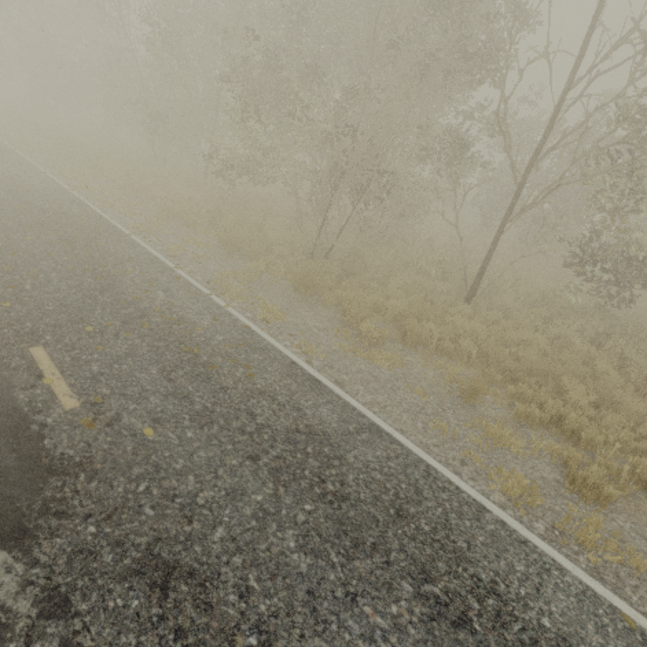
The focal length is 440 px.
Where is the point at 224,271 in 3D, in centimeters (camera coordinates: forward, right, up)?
(1062, -246, 131)

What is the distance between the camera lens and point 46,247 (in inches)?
355

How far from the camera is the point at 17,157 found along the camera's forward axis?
15.8m

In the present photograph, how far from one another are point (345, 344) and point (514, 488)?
3990mm

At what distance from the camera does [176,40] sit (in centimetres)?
1752

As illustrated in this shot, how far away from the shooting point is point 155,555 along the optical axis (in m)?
3.91

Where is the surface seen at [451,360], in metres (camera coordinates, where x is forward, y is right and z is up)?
(9.74, 2.72, -0.77)

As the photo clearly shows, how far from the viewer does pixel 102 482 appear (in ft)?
14.4

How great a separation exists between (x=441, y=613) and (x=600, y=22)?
42.9ft

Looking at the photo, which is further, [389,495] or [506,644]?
[389,495]

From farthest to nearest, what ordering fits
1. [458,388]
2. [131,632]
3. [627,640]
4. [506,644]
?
[458,388], [627,640], [506,644], [131,632]

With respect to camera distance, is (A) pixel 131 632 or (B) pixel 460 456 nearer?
(A) pixel 131 632

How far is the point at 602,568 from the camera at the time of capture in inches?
219

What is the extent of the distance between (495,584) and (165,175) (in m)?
19.2

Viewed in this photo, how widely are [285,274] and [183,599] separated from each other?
8.80 m

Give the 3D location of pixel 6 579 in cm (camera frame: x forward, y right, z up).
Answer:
(342, -252, -201)

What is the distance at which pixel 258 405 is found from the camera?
620cm

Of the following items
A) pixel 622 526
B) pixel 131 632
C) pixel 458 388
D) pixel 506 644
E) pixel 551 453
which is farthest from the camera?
pixel 458 388

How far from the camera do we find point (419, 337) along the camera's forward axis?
9743 mm

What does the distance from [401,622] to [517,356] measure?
25.5 ft

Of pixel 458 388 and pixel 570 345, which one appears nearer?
pixel 458 388

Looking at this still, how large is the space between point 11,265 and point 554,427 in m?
10.4

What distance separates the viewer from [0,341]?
5.91 metres
